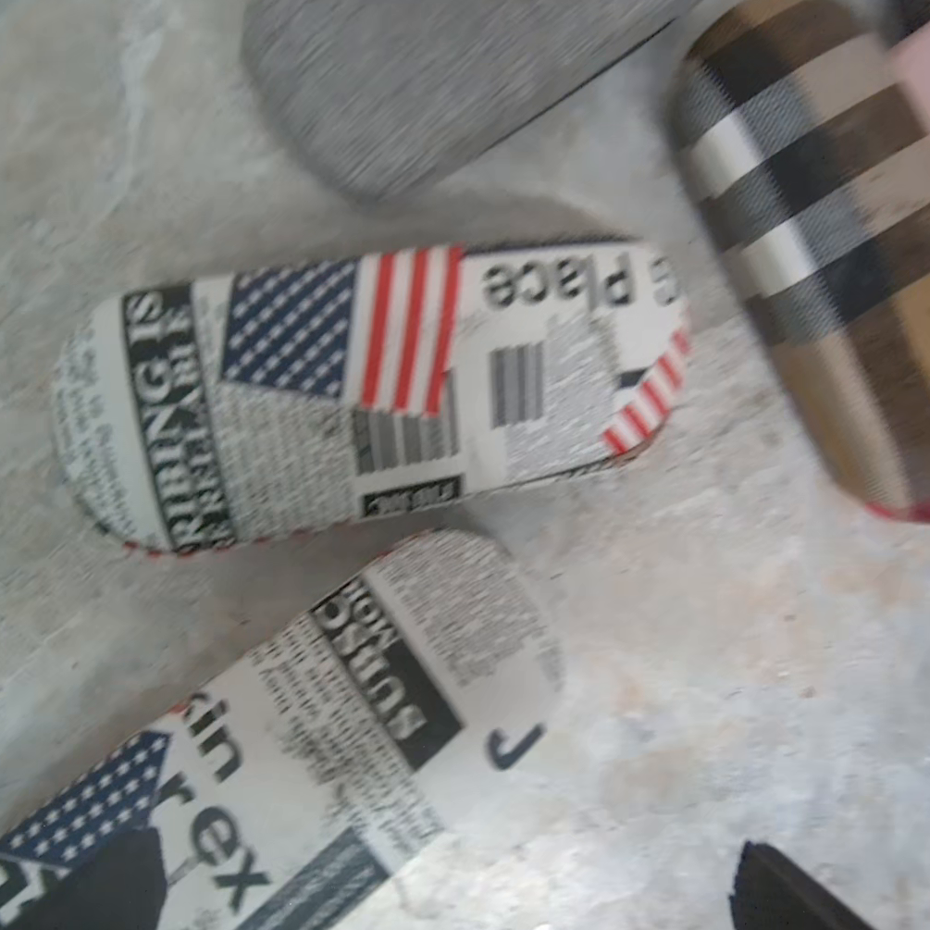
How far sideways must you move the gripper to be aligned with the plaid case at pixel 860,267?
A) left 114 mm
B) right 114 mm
B)

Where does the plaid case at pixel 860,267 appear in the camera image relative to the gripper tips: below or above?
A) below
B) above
B)

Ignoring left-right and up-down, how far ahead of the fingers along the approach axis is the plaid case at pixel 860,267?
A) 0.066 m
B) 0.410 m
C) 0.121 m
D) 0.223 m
C)

